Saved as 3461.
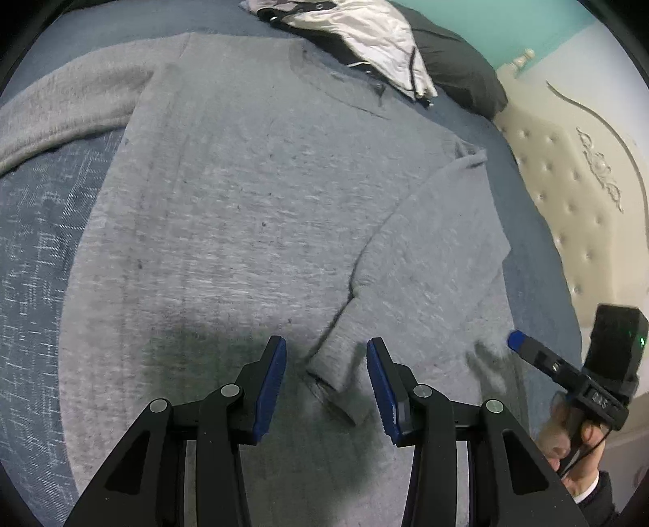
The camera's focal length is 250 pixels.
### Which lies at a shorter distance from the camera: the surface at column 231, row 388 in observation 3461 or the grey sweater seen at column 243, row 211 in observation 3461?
surface at column 231, row 388 in observation 3461

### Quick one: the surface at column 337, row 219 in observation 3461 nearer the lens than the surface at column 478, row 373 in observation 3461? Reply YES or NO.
YES

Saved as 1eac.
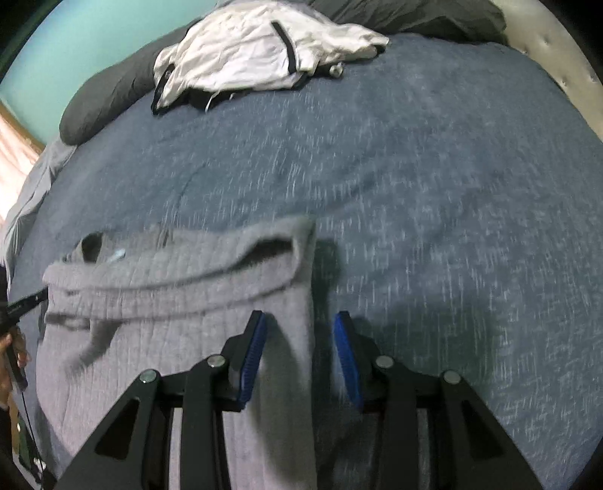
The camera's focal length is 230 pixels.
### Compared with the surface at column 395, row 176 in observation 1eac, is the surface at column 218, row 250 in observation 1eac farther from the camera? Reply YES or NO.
NO

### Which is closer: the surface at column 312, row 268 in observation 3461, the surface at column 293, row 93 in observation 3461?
surface at column 312, row 268 in observation 3461

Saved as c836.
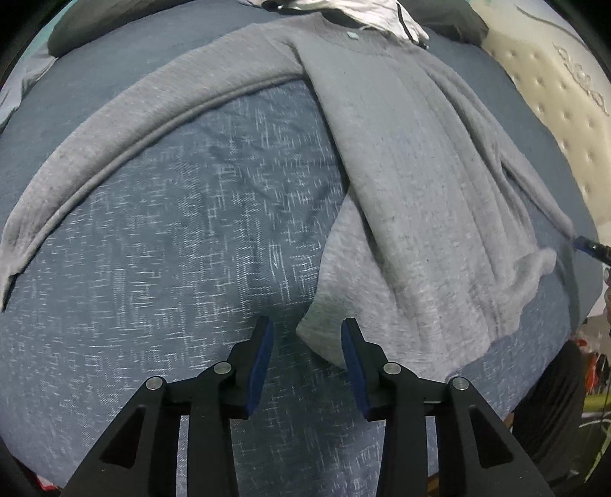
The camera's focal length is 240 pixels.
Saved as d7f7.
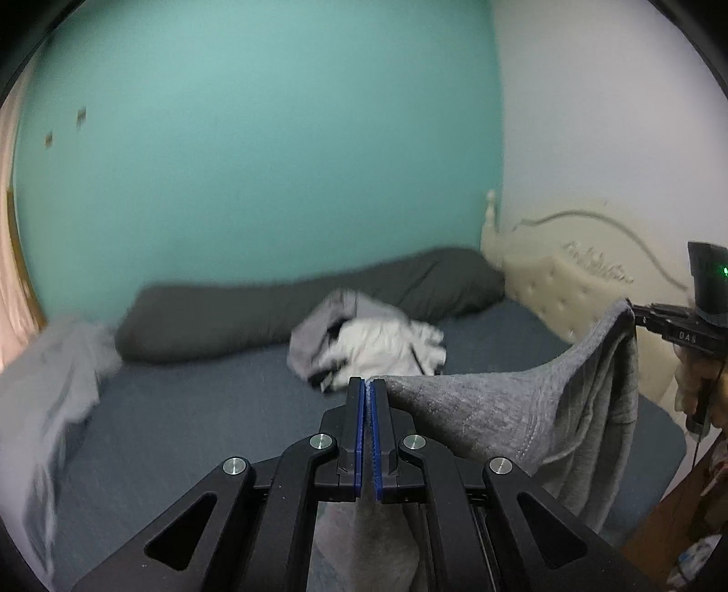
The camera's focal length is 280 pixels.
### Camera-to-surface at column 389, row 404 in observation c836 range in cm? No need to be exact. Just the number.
7

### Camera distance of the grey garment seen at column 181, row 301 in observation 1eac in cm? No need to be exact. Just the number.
14

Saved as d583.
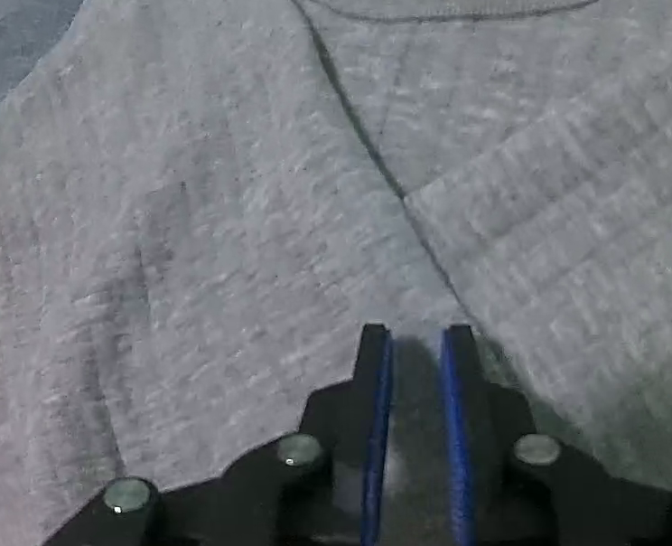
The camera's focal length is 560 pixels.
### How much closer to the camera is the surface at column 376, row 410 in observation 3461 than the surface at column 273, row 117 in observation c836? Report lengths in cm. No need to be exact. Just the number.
8

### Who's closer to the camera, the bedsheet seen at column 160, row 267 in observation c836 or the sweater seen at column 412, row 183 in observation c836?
bedsheet

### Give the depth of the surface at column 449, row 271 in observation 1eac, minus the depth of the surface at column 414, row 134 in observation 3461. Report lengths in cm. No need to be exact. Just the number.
-19

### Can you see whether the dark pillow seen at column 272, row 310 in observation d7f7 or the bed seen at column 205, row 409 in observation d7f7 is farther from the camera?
dark pillow

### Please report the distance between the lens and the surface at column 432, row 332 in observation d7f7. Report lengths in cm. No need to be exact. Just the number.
114

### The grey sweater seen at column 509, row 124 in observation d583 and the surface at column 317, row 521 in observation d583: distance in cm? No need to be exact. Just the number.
12

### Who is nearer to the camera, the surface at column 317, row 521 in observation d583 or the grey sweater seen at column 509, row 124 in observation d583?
surface at column 317, row 521 in observation d583

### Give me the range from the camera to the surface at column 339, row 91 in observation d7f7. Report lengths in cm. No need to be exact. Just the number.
96

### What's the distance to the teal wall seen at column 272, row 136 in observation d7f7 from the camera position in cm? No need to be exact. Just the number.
96

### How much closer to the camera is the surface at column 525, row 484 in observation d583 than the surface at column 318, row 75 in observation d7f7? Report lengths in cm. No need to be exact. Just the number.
83

